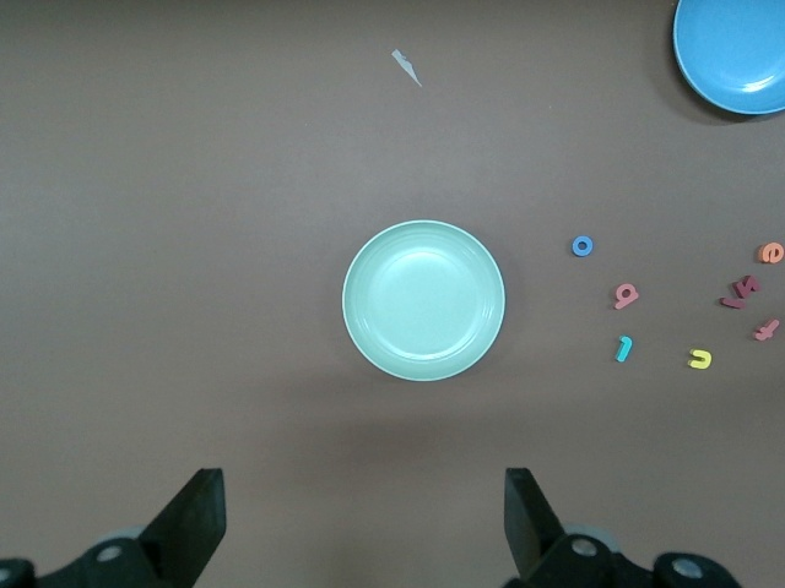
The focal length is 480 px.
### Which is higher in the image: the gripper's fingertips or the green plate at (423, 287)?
the green plate at (423, 287)

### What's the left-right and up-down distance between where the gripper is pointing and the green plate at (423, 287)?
0.04m right, 0.04m up

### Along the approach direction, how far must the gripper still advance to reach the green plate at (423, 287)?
0.44m

